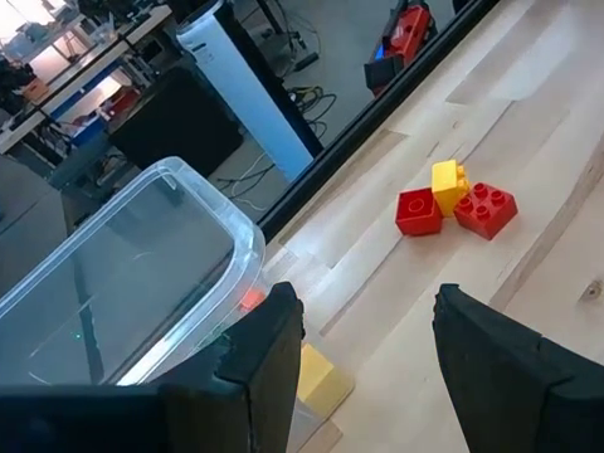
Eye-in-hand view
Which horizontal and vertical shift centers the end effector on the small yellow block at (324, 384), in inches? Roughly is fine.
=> 1 inch left and 5 inches down.
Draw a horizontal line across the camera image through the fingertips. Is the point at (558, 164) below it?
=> No.
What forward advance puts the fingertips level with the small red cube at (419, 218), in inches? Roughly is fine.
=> 8 inches along the approach axis.
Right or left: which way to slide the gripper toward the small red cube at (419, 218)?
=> Right, no doubt.
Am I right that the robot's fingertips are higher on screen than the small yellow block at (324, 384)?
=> Yes.
